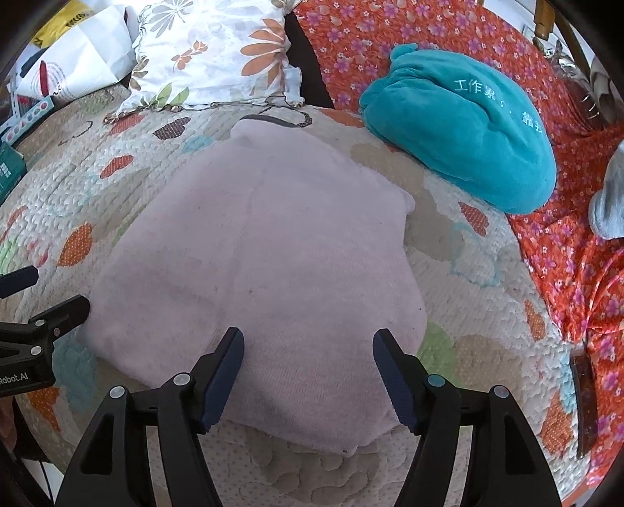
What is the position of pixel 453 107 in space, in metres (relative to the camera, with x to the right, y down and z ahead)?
(0.200, -0.221, 0.230)

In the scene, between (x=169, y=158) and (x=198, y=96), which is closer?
(x=169, y=158)

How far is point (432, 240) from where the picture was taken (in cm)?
23.6

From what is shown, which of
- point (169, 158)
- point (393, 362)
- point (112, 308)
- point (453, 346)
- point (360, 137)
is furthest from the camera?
point (360, 137)

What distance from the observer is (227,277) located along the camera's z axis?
135mm

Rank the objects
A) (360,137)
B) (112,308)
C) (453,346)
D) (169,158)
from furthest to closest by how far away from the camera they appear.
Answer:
(360,137)
(169,158)
(453,346)
(112,308)

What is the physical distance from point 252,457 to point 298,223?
154 millimetres

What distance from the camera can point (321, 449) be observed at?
0.345 ft

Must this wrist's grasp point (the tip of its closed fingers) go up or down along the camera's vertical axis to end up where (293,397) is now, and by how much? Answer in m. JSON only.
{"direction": "down", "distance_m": 0.030}

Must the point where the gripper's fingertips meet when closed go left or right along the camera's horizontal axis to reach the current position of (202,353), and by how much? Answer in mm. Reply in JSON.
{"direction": "left", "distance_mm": 57}

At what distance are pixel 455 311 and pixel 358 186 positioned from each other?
0.148 metres

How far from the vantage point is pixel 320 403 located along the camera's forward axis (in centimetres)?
10.9

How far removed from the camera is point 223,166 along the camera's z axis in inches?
7.04

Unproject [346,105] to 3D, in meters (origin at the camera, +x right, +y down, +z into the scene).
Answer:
(0.082, -0.357, 0.435)

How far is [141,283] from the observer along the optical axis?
0.120 metres

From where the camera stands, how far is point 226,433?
0.111 metres

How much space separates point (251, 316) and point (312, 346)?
38 mm

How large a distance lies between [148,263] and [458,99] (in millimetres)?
403

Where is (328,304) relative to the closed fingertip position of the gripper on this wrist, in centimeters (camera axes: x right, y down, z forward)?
(1.0, -1.6, 0.9)

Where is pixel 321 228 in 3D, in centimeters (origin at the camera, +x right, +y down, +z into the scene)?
(0.9, -2.7, 16.3)

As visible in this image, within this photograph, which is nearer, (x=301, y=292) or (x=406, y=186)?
(x=301, y=292)

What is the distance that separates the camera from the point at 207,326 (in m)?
0.121

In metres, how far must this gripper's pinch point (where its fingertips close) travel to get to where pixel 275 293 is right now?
0.030

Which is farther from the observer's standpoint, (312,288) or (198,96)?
(198,96)

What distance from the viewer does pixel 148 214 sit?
0.465 ft

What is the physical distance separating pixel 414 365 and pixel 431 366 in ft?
0.329

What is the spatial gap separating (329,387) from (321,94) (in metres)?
0.532
